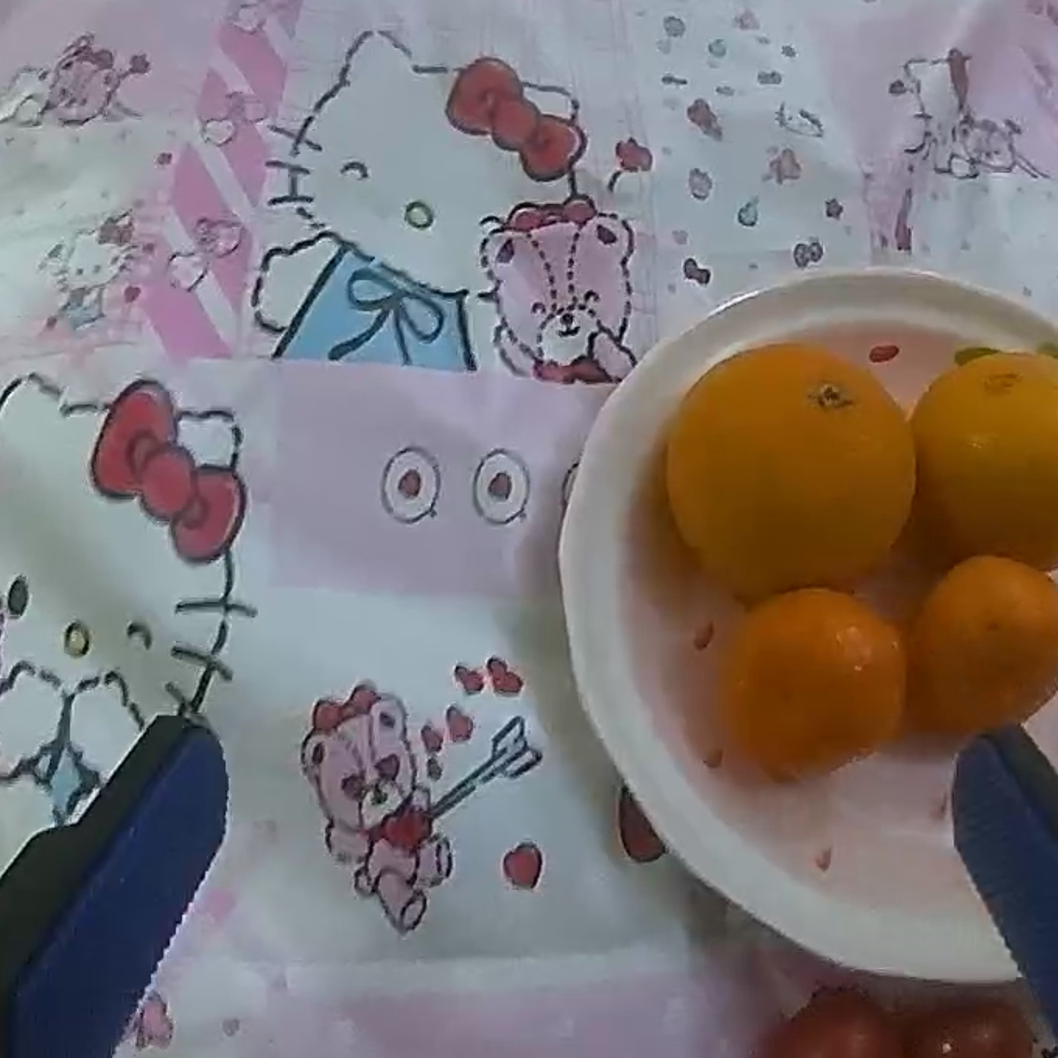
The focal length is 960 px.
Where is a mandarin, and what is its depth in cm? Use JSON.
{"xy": [792, 458], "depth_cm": 21.1}
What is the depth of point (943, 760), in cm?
22.7
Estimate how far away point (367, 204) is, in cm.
26.8
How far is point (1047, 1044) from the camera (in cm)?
19.0
